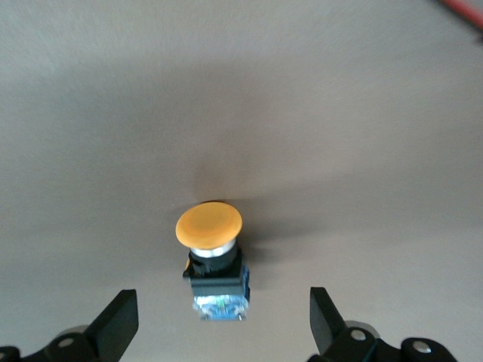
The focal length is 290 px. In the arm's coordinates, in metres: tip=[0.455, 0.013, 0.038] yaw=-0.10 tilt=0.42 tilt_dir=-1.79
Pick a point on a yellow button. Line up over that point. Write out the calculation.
Yellow button: at (210, 224)
Spot straight below the gripper: (228, 266)
Offset right in the image ≈ -0.009 m
Offset up in the image ≈ 0.031 m
Image right, in the arm's axes = (cos(yaw), sin(yaw)) = (cos(-0.10), sin(-0.10)) = (0.995, -0.100)
Image up, in the arm's axes = (-sin(yaw), cos(yaw)) = (0.100, 0.995)
Move = offset right × image right + offset up × image up = -0.009 × (0.995, -0.100) + 0.031 × (0.100, 0.995) = (-0.006, 0.032) m
Target = tip + move = (0.455, 0.013) + (-0.006, 0.032) = (0.449, 0.045) m
Length of the move = √((-0.006)² + 0.032²) = 0.033 m
Lined up before the move (within 0.02 m)? 0.033 ≥ 0.02, so no
